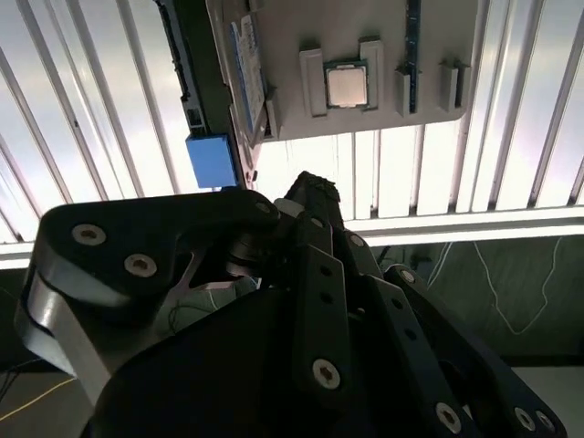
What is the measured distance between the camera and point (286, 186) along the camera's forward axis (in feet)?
1.202

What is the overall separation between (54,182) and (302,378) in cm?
40.0

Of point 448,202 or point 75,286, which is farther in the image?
point 448,202

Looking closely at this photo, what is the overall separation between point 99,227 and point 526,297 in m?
1.852

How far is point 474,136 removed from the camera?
1.092 feet

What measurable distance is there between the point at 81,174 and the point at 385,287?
1.191ft

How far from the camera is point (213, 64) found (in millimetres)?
160

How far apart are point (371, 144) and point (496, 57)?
122mm

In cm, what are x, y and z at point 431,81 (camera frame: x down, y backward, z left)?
(-11.2, -29.8, -11.7)

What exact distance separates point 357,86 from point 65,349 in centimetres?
27.6

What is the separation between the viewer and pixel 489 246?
1.416m

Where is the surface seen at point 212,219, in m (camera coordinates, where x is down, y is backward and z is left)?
(0.001, -0.096, 0.021)

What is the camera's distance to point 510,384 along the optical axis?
0.085m

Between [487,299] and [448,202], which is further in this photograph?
[487,299]

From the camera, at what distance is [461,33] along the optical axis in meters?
0.280

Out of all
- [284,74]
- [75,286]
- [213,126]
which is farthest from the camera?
[284,74]

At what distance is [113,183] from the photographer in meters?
0.370

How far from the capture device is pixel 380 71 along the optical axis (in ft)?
0.945

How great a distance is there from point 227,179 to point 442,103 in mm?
212

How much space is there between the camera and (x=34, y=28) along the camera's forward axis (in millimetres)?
295

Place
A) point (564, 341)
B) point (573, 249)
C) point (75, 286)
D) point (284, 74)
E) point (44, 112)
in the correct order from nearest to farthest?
point (75, 286)
point (284, 74)
point (44, 112)
point (573, 249)
point (564, 341)

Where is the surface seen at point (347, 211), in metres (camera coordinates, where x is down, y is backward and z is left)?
(-0.006, -0.380, -0.060)

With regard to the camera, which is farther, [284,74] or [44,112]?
[44,112]
